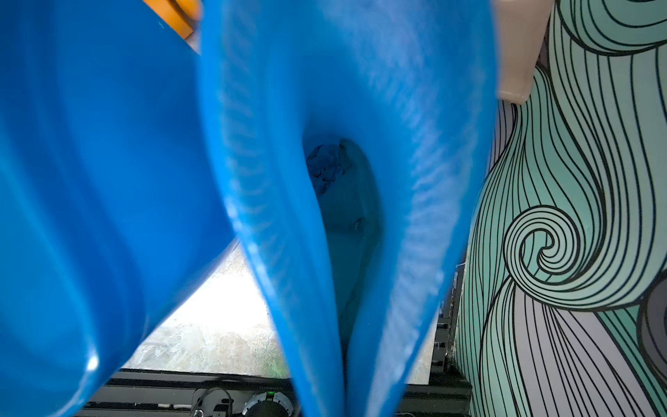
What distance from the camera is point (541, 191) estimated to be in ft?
1.050

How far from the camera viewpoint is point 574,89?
0.296m

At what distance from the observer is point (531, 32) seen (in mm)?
346

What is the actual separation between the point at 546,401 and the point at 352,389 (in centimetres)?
36.9

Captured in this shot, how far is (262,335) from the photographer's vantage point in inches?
13.45

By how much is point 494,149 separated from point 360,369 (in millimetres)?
449

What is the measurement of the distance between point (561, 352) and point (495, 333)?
0.092 m

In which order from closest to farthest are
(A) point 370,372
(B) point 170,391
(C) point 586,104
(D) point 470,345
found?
(A) point 370,372
(C) point 586,104
(B) point 170,391
(D) point 470,345

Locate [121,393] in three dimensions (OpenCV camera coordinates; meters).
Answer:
(-0.286, 0.229, 0.307)

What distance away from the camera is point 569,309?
0.270 metres

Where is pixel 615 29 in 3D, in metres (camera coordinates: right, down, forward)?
(0.308, -0.185, 0.260)

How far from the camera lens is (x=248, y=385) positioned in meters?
0.326

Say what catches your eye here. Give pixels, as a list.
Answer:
- blue boot (361, 108)

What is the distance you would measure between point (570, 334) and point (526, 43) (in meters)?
0.373

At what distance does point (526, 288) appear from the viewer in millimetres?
322

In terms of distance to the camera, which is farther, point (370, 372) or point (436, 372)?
point (436, 372)

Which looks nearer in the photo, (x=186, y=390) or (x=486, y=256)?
(x=186, y=390)

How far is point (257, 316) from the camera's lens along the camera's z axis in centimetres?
34.0
